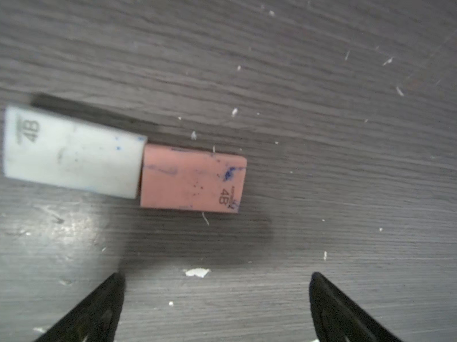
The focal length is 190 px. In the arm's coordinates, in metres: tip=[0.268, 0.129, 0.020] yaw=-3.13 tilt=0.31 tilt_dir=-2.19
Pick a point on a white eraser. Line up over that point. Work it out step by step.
White eraser: pixel (74, 151)
Spot straight below the gripper: (219, 266)
Error right in the picture ≈ -0.058 m
Error up in the picture ≈ 0.061 m
Picture right, in the arm's axes = (cos(yaw), sin(yaw)) = (cos(-3.13), sin(-3.13)) = (-1.000, -0.012)
Picture up, in the arm's axes = (-sin(yaw), cos(yaw)) = (0.012, -1.000)
Move = error right · picture right + error up · picture up = -0.058 · (-1.000, -0.012) + 0.061 · (0.012, -1.000) = (0.059, -0.060) m
New position = tip + move = (0.268, 0.129) + (0.059, -0.060) = (0.327, 0.069) m
Length of the move = √(0.059² + (-0.060)²) = 0.084 m
Lined up before the move (within 0.02 m)? 0.084 ≥ 0.02, so no
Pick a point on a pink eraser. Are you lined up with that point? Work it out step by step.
Pink eraser: pixel (193, 180)
Spot straight below the gripper: (219, 266)
Error right in the picture ≈ -0.013 m
Error up in the picture ≈ 0.049 m
Picture right, in the arm's axes = (cos(yaw), sin(yaw)) = (cos(-3.13), sin(-3.13)) = (-1.000, -0.012)
Picture up, in the arm's axes = (-sin(yaw), cos(yaw)) = (0.012, -1.000)
Move = error right · picture right + error up · picture up = -0.013 · (-1.000, -0.012) + 0.049 · (0.012, -1.000) = (0.014, -0.049) m
New position = tip + move = (0.268, 0.129) + (0.014, -0.049) = (0.282, 0.080) m
Length of the move = √(0.014² + (-0.049)²) = 0.051 m
Lined up (within 0.02 m)? 0.051 ≥ 0.02, so no
